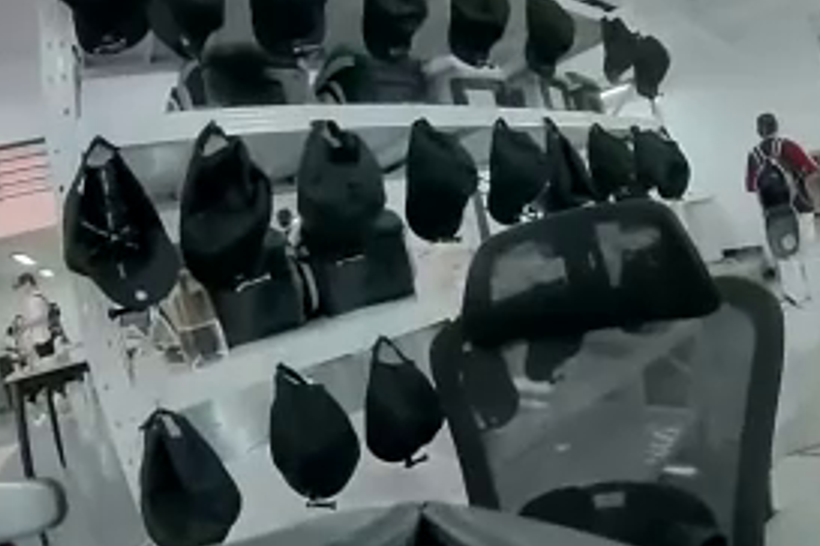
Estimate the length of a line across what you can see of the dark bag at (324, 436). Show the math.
Physical size: about 13.9 cm
Edges: (271, 436), (355, 436)
Size in the image = 355 - 271 = 84 px
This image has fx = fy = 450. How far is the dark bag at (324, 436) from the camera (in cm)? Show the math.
Depth = focal length * physical size / size in the image = 450 * 13.9 / 84 = 74.5 cm
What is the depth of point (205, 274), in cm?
68.2
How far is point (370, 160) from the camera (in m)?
0.80
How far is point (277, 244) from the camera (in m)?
0.96
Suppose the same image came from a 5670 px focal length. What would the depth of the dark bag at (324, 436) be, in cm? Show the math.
Depth = focal length * physical size / size in the image = 5670 * 13.9 / 84 = 938.2 cm
